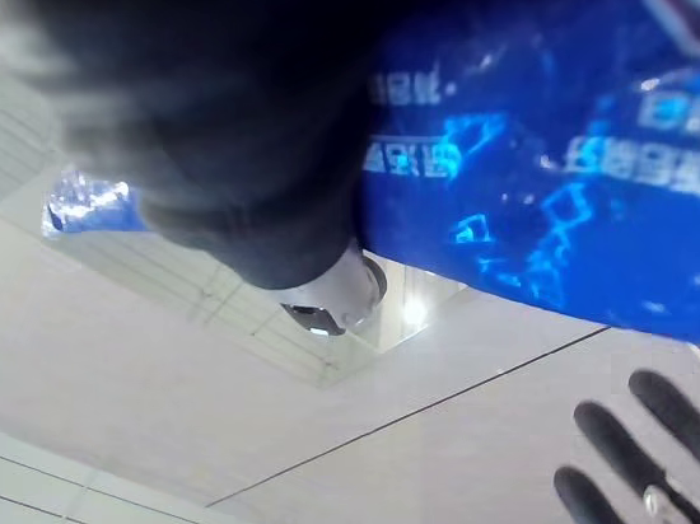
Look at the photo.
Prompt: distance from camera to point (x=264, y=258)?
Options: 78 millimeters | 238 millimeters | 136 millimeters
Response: 78 millimeters

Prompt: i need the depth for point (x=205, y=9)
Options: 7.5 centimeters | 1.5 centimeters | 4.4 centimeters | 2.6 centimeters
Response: 4.4 centimeters

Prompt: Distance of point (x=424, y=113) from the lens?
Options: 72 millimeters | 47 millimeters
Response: 72 millimeters

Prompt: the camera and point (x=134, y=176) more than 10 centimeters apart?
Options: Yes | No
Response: No

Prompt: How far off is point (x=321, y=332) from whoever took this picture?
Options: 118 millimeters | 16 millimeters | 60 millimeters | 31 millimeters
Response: 118 millimeters

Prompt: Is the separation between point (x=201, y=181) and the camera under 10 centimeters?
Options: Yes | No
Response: Yes

